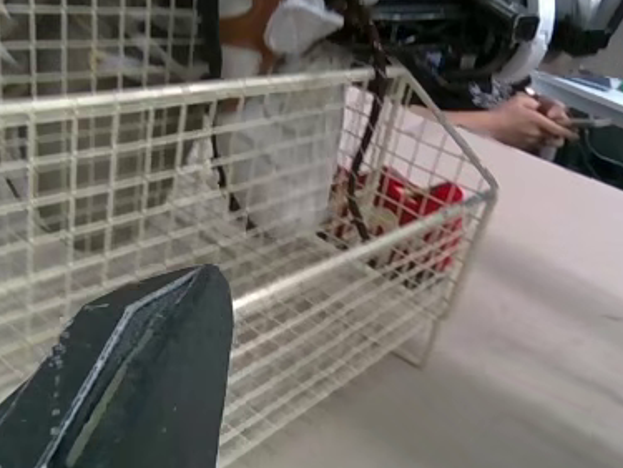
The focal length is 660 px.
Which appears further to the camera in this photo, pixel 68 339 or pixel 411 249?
pixel 411 249

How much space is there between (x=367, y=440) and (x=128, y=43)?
0.20m

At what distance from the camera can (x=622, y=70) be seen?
321mm

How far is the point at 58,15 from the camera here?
0.27 m

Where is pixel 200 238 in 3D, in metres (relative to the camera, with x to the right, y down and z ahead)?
(-0.063, 0.002, 0.390)

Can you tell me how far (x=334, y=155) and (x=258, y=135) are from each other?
0.05 meters

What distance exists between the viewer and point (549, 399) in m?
0.33

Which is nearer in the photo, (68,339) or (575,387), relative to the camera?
(68,339)

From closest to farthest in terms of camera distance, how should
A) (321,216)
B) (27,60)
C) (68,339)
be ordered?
(68,339)
(27,60)
(321,216)

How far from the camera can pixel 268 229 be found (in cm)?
35.3

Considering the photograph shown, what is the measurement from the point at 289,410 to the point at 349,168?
0.442 ft

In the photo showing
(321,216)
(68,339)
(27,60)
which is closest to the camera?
(68,339)

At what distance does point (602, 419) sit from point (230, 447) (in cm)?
18.9

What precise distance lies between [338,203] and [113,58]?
0.15 metres

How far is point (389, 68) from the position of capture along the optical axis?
0.30 m

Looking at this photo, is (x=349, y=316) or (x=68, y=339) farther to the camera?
(x=349, y=316)

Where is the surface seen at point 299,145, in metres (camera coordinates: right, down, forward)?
(-0.005, -0.042, 0.317)

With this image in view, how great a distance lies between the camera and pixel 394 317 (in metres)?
0.36

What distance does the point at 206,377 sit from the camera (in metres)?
0.09

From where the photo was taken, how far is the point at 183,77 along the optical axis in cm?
32.2

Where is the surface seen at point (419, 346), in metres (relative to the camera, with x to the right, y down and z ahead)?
(0.058, 0.059, 0.346)

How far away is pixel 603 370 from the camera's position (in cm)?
36.1

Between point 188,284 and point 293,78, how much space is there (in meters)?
0.20
